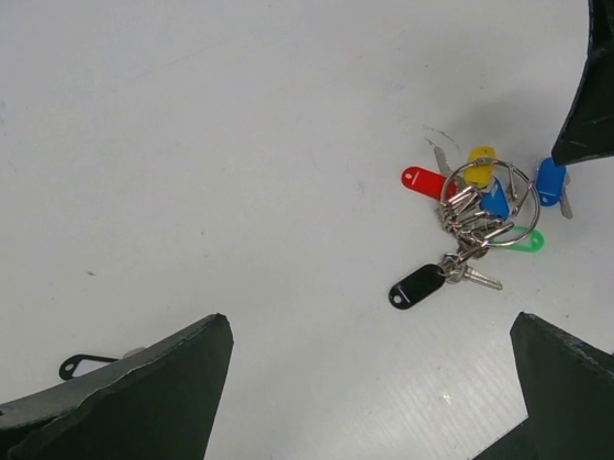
> Moving sideways at a steady speed, the black key at pixel column 416, row 285 would exit the picture slowest by heading which way, left or right?
Left
> If the blue key at pixel column 550, row 180 is to end up where the black key at pixel column 416, row 285 is now, must it go right or left in the camera view?
Left
> Cropping away the upper part of the picture bit by bit, which of the black key at pixel column 416, row 285 or the blue key at pixel column 550, row 180 is the last to remain?
The black key
> Which side edge, right or left, could the blue key at pixel column 550, row 180 reach with the shorter sideways trip?
Right
> Turn the image a quarter turn counterclockwise. Which of the blue key at pixel column 550, row 180 or the black key at pixel column 416, row 285 would then be further left?
The blue key
